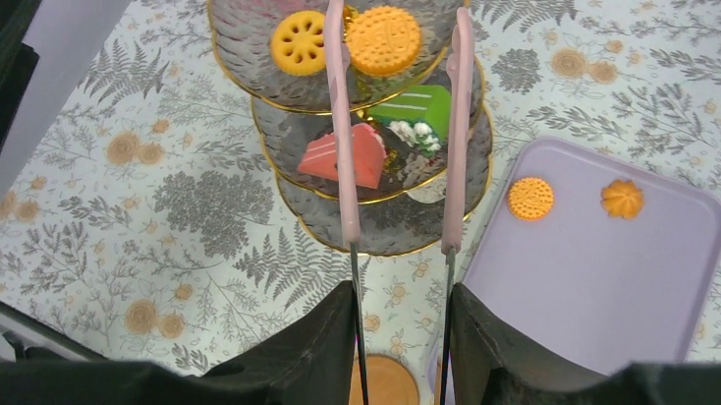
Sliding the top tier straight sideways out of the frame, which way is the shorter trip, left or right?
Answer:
Left.
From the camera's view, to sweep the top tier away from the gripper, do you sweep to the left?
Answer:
Yes.
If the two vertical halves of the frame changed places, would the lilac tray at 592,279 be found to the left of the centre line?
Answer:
Yes.
